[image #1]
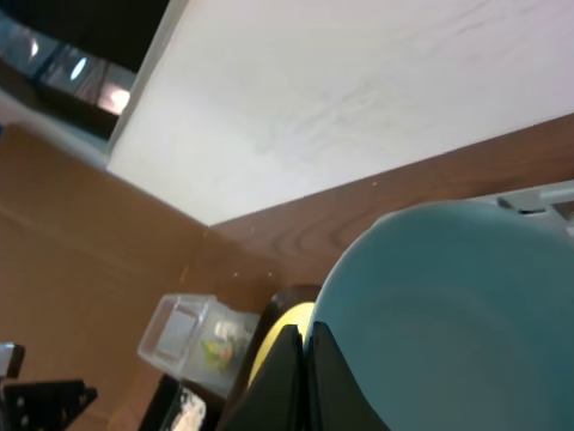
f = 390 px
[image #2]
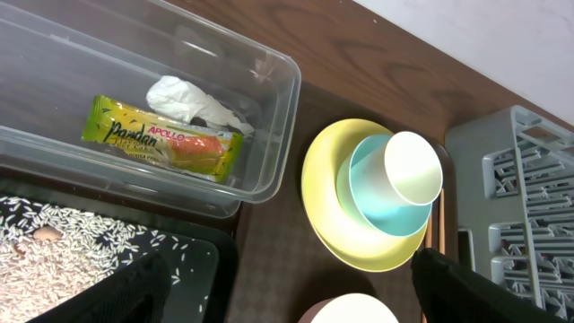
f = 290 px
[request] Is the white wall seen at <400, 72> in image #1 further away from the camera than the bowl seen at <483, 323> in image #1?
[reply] yes
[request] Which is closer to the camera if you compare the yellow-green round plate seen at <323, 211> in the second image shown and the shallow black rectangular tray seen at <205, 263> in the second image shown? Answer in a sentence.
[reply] When the yellow-green round plate seen at <323, 211> in the second image shown and the shallow black rectangular tray seen at <205, 263> in the second image shown are compared by distance to the camera, the closer is the shallow black rectangular tray.
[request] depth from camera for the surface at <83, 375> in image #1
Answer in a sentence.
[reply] Relative to the camera, the surface at <83, 375> in image #1 sits at a depth of 1.060 m.
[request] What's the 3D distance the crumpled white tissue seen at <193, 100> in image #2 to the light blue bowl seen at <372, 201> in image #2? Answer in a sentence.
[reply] The 3D distance between the crumpled white tissue seen at <193, 100> in image #2 and the light blue bowl seen at <372, 201> in image #2 comes to 0.213 m.
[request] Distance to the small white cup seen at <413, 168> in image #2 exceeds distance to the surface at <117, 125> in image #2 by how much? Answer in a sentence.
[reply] The small white cup seen at <413, 168> in image #2 is farther from the camera than the surface at <117, 125> in image #2 by 0.047 m.
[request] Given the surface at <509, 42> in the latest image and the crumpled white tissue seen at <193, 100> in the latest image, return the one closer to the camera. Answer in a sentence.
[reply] Between the surface at <509, 42> in the latest image and the crumpled white tissue seen at <193, 100> in the latest image, the one closer to the camera is the crumpled white tissue seen at <193, 100> in the latest image.
